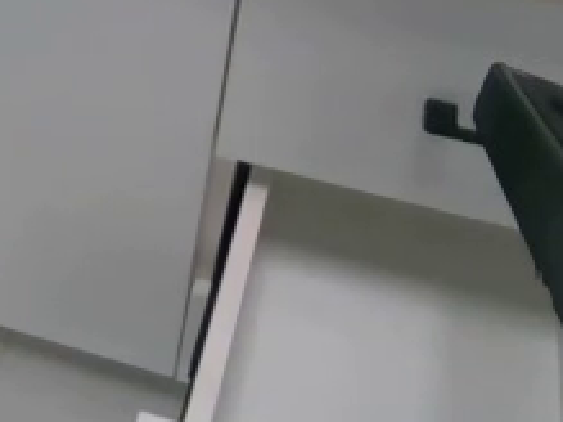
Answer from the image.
Q1. distance camera the surface at <345, 68>
1. 57.3 cm 2. 100.3 cm 3. 32.7 cm
A1. 1

Q2. Who's closer to the camera, the surface at <548, 45> or the surface at <183, 281>?
1. the surface at <548, 45> 2. the surface at <183, 281>
A2. 1

Q3. What depth would a depth sensor at the camera report for the surface at <438, 29>?
1. 53.5 cm 2. 97.1 cm
A3. 1

